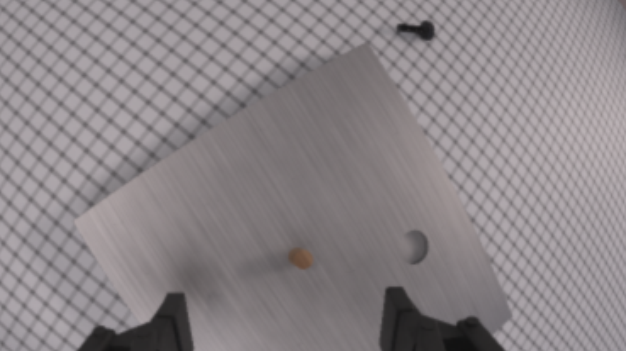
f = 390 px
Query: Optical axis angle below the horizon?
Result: about 74 deg
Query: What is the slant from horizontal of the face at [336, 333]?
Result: about 0 deg
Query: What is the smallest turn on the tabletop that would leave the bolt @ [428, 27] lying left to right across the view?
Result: about 5 deg
